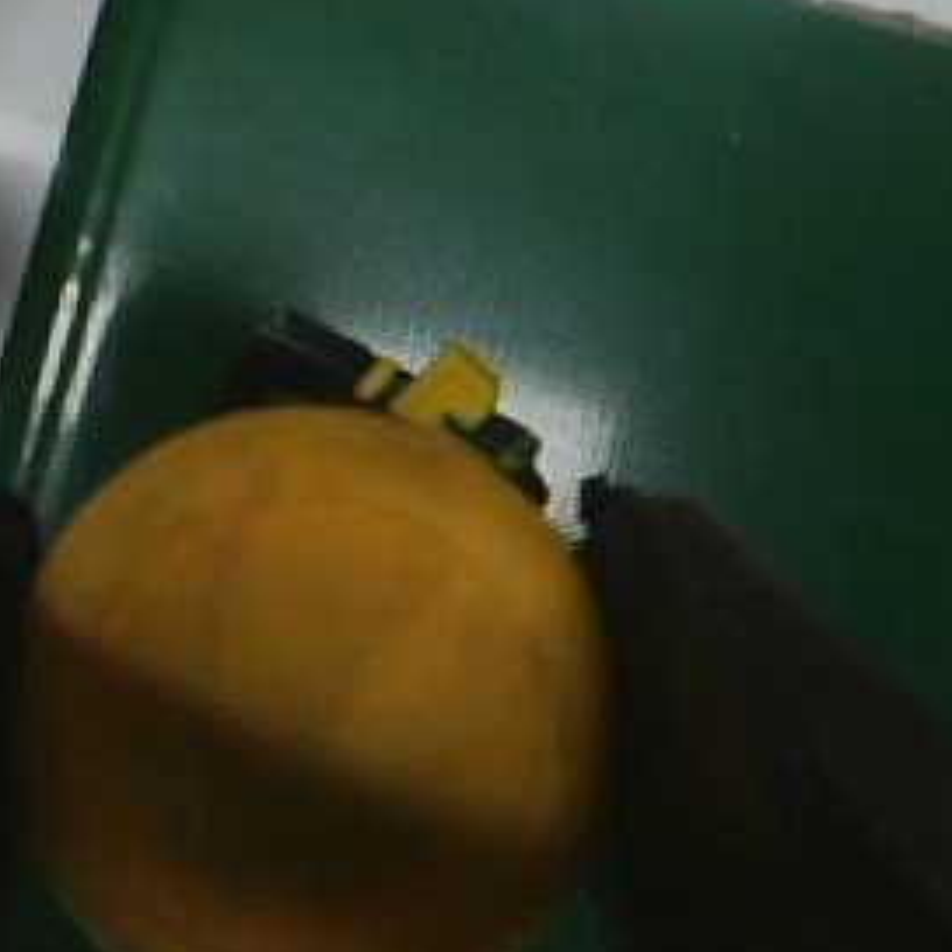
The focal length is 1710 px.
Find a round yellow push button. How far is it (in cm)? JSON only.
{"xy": [316, 670], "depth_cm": 10.9}
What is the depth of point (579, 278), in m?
0.218
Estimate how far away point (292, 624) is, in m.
0.109
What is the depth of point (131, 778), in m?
0.110
